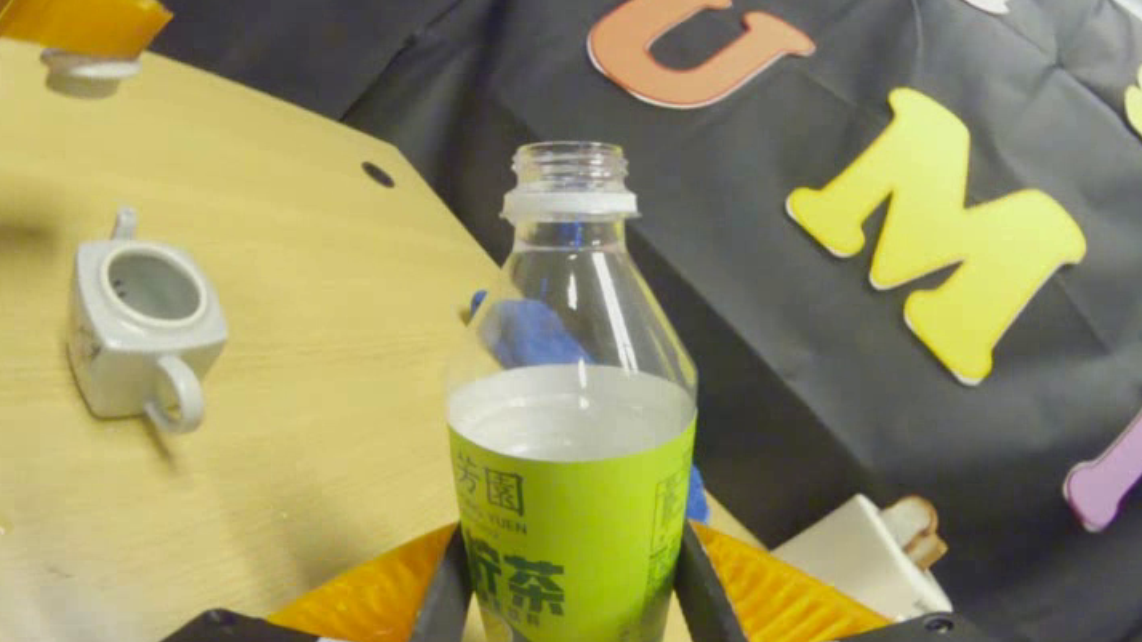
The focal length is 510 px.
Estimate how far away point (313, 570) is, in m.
0.18
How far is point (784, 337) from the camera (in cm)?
58.7
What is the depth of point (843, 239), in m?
0.59
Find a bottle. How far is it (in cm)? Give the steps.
Location: (574, 381)
Edge pixels: (449, 425), (694, 425)
Size in pixels = 694 - 449 = 245 px
Actual size ~ 5.5 cm
Depth = focal length * actual size / size in pixels = 510 * 5.5 / 245 = 11.4 cm
